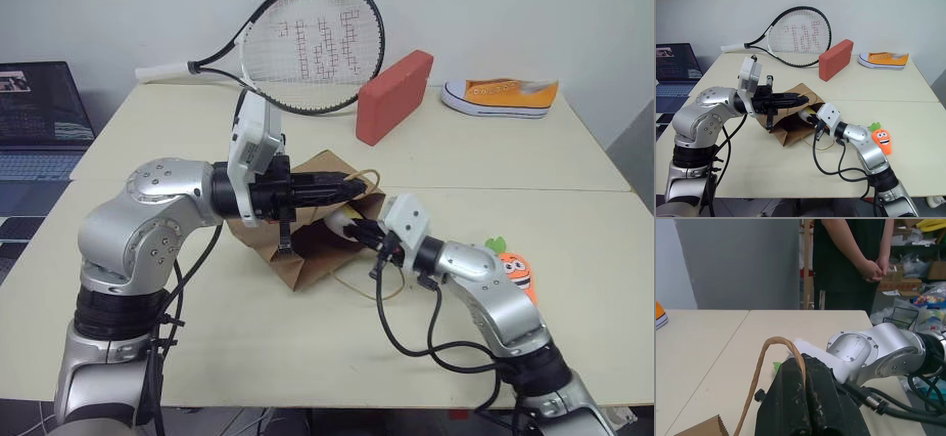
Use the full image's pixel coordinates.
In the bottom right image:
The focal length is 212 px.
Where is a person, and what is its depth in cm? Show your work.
Location: (848, 262)
Opposite edges: (813, 265), (888, 267)
Apparent size = √((888 - 813)² + (267 - 265)²) = 75 px
Physical size ≈ 32.4 cm
Distance from the camera = focal length × physical size / apparent size = 212 × 32.4 / 75 = 91.6 cm
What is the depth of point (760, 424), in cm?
6.3
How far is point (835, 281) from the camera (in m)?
0.925
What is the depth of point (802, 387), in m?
0.067
